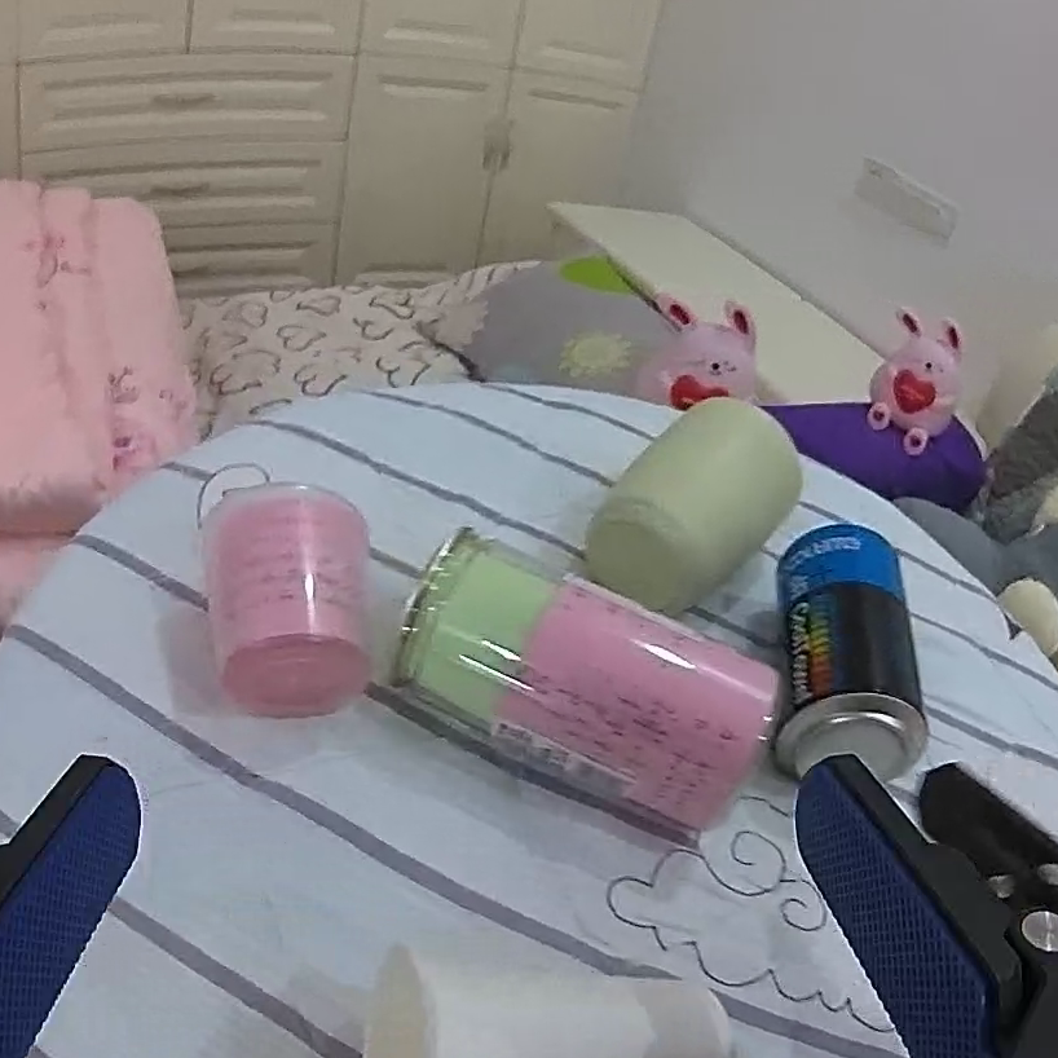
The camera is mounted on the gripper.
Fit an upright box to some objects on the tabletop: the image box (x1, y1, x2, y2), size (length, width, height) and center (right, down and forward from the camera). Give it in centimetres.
pink plastic cup: [200, 482, 370, 718], [6.4, 5.8, 5.8], [-9.0, 3.1, 28.7] cm

